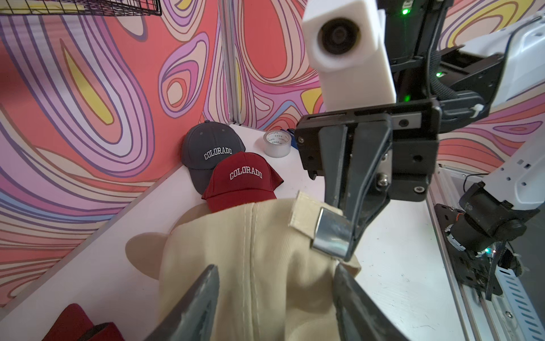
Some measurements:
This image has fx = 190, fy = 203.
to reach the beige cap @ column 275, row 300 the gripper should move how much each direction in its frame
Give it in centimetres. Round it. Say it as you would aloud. Right zero centimetres / down one centimetre / back one centimetre.
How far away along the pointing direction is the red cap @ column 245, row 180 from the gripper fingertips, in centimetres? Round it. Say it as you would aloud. Thirty-two centimetres.
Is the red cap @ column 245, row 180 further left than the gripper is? Yes.
